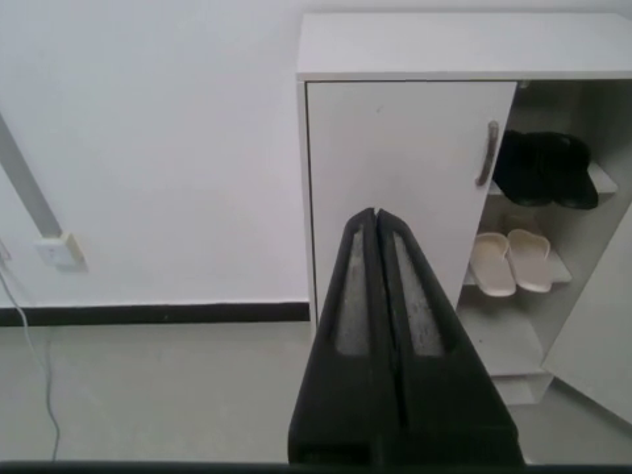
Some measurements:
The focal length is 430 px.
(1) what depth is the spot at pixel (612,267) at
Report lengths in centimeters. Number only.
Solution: 60.7
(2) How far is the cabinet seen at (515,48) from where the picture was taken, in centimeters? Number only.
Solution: 47.2
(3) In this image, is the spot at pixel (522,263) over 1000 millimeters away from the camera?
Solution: No.
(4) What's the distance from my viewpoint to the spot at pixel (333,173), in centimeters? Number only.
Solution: 48.8
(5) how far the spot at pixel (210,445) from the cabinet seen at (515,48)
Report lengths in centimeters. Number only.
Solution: 84.0
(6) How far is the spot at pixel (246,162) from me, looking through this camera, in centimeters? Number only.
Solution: 78.2
